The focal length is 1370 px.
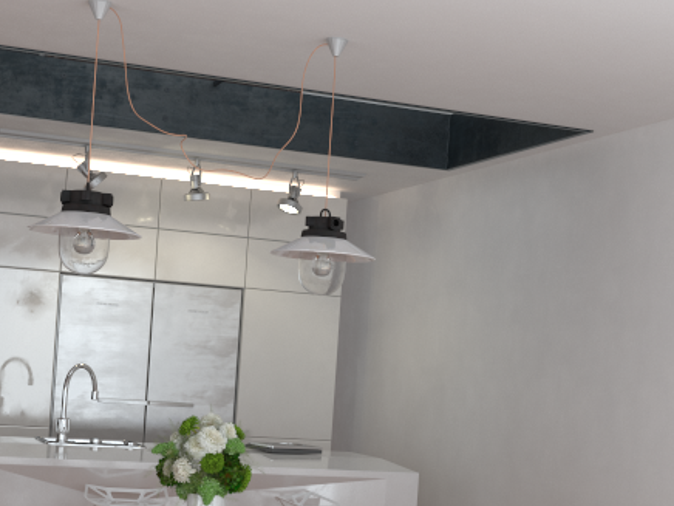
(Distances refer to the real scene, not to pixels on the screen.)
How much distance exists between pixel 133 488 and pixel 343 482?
1026mm

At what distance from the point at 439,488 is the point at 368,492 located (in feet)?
3.60

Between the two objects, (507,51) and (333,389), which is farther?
(333,389)

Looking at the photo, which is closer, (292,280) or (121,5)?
(121,5)

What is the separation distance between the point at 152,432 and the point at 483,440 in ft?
7.07

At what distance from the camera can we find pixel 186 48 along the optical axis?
17.0 ft

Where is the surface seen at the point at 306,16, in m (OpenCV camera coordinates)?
(-0.10, -0.78, 4.61)

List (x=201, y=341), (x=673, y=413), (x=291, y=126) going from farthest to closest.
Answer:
1. (x=201, y=341)
2. (x=291, y=126)
3. (x=673, y=413)

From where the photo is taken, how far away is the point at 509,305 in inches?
278

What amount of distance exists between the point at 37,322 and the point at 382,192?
7.62ft

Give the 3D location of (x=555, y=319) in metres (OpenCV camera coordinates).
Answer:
(1.06, 0.32, 6.60)

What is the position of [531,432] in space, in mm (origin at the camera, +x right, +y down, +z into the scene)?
(960, 886, 6718)

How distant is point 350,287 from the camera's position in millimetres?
9278

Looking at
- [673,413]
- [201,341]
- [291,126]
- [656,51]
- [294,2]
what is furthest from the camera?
[201,341]

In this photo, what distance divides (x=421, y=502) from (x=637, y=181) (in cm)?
265

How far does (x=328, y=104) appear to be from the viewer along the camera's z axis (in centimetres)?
742

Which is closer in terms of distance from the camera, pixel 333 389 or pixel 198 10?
pixel 198 10

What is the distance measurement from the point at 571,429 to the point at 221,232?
9.56ft

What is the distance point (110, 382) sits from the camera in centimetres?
816

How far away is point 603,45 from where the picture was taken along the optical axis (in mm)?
4719

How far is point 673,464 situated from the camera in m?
5.57

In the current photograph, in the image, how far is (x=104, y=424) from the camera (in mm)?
8131

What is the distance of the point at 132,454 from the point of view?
6.50 m
